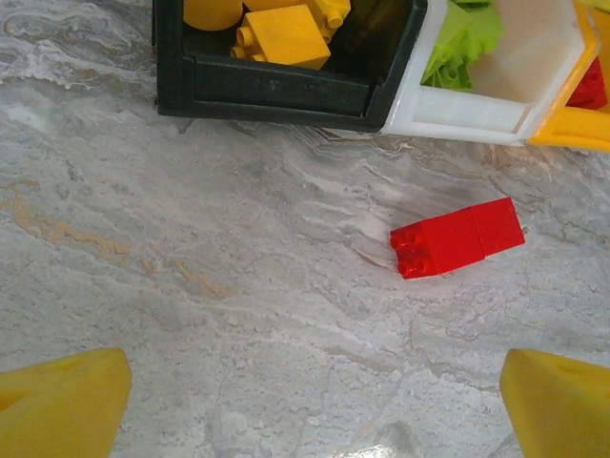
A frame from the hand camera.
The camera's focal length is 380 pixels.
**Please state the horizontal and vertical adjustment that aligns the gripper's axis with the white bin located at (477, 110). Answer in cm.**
right: 10.2cm / up: 3.9cm

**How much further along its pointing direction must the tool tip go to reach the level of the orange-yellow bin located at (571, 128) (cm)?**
approximately 20.7cm

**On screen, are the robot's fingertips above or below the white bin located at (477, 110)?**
below

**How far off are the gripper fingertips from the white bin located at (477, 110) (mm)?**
approximately 205mm

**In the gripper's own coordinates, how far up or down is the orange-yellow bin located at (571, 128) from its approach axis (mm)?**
up: 22mm

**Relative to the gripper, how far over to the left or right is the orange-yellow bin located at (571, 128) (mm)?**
right: 186mm

